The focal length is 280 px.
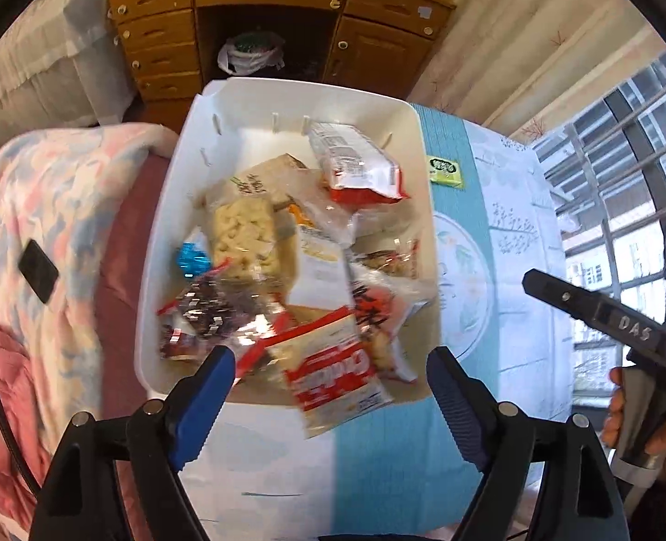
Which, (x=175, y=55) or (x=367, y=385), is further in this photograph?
(x=175, y=55)

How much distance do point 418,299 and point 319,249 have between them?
9.1 cm

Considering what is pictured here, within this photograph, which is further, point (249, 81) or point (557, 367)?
point (557, 367)

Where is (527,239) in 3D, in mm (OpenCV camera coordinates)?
(309, -51, 369)

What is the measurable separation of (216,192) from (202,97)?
107 millimetres

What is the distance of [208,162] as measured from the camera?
0.286m

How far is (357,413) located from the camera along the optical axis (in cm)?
17.2

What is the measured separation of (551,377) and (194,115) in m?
0.585

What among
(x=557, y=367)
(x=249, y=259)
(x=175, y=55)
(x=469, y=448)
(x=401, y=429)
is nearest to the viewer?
(x=469, y=448)

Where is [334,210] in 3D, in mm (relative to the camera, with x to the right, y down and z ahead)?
(2, -48, 226)

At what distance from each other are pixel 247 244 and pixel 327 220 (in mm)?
71

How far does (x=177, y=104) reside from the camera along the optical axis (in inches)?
36.75

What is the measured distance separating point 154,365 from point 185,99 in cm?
119.1

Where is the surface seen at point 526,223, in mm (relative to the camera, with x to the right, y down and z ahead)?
(315, -77, 377)

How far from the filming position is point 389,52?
29.25 inches

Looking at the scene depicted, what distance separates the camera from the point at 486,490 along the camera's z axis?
4.3cm

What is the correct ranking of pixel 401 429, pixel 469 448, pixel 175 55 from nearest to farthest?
1. pixel 469 448
2. pixel 401 429
3. pixel 175 55

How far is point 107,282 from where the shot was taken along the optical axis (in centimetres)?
34.8

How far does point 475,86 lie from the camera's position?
47.8cm

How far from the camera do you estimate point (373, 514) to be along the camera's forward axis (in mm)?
233

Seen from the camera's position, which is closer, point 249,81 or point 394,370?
point 394,370

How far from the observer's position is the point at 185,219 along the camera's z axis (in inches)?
9.65

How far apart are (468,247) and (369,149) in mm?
194
